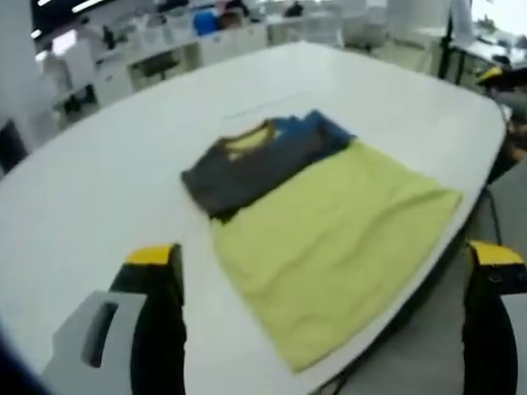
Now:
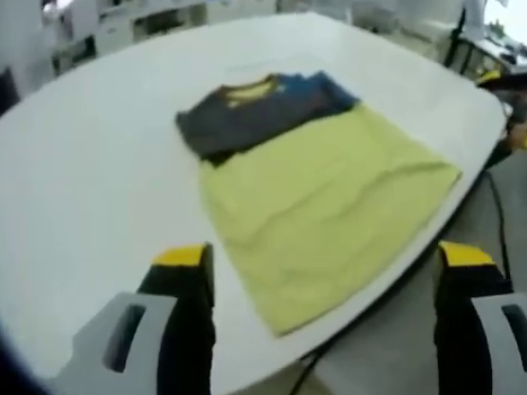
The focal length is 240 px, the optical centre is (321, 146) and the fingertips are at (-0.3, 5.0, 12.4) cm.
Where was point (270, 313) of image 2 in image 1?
[288, 353]
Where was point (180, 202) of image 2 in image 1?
[196, 260]
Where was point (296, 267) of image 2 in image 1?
[308, 311]
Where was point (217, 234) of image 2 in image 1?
[234, 289]
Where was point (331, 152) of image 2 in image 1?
[331, 196]
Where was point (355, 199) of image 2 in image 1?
[358, 241]
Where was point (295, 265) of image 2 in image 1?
[307, 309]
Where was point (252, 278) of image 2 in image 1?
[269, 324]
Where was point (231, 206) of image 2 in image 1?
[243, 262]
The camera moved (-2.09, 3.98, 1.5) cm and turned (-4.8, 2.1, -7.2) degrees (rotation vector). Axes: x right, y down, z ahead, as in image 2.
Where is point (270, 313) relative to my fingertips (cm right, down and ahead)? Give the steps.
Same point in image 1: (288, 353)
Lens distortion: too large to triangulate
Depth ≈ 18.4 cm
Right of the camera ≈ -4.9 cm
Down from the camera ≈ 15.9 cm
From the fingertips = (right, down, depth) - fingertips = (-4.9, 15.9, 18.4) - (-0.3, 5.0, 12.4) = (-4.6, 10.9, 6.0) cm
Between the fingers? no
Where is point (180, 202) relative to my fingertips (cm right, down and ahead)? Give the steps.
Same point in image 1: (196, 260)
Lens distortion: too large to triangulate
Depth ≈ 26.5 cm
Right of the camera ≈ -18.2 cm
Down from the camera ≈ 7.1 cm
From the fingertips = (right, down, depth) - fingertips = (-18.2, 7.1, 26.5) - (-0.3, 5.0, 12.4) = (-17.9, 2.1, 14.1) cm
Between the fingers? no
